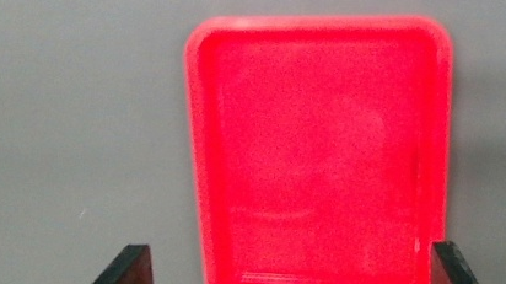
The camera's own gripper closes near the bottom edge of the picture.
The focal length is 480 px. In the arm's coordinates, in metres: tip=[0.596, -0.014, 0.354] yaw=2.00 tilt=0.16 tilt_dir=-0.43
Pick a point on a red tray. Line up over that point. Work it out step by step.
Red tray: at (321, 113)
Where the gripper would land: (352, 89)
Gap right in the image ≈ -0.034 m
Gap up in the image ≈ -0.026 m
Image right, in the arm's axes = (cos(yaw), sin(yaw)) = (cos(2.00), sin(2.00)) = (-0.416, 0.909)
Image up, in the arm's axes = (-sin(yaw), cos(yaw)) = (-0.909, -0.416)
Move = gap right × image right + gap up × image up = -0.034 × (-0.416, 0.909) + (-0.026) × (-0.909, -0.416) = (0.038, -0.020) m
New position = tip + move = (0.596, -0.014) + (0.038, -0.020) = (0.634, -0.034) m
Length of the move = √(0.038² + (-0.020)²) = 0.043 m
Already lined up (within 0.02 m)? 0.043 ≥ 0.02, so no
